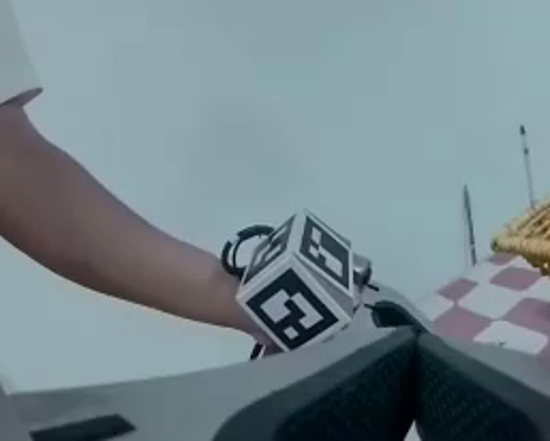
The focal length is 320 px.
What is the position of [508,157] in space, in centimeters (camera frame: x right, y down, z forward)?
(105.8, -27.3, 120.1)

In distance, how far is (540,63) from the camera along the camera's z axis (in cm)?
120.0

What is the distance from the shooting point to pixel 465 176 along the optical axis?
1171 millimetres

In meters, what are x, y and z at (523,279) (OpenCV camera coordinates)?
(0.378, 0.113, 0.411)

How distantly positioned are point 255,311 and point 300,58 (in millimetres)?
1007

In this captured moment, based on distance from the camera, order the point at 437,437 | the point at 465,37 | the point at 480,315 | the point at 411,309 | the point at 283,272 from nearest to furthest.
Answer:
the point at 437,437 < the point at 283,272 < the point at 411,309 < the point at 480,315 < the point at 465,37

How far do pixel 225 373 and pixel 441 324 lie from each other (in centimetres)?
43.3

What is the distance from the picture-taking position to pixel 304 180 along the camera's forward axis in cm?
108.4

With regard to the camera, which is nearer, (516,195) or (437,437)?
(437,437)

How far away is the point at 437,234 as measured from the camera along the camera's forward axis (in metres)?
1.17

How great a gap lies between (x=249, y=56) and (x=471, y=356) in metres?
1.11

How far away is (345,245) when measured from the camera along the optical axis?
0.932 feet

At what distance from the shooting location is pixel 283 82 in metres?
1.04

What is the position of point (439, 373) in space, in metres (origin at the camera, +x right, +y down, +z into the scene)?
(0.046, 0.050, 0.089)

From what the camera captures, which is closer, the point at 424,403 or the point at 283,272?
the point at 424,403

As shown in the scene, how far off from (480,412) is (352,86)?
115.4 cm

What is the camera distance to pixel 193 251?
1.042 feet

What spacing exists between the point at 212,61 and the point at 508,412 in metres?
1.13

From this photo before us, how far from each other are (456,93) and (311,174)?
737mm

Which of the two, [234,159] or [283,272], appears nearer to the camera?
[283,272]

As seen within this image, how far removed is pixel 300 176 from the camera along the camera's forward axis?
3.540 ft

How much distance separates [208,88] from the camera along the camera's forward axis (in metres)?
1.02

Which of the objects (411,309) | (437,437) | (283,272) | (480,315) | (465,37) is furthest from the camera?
(465,37)
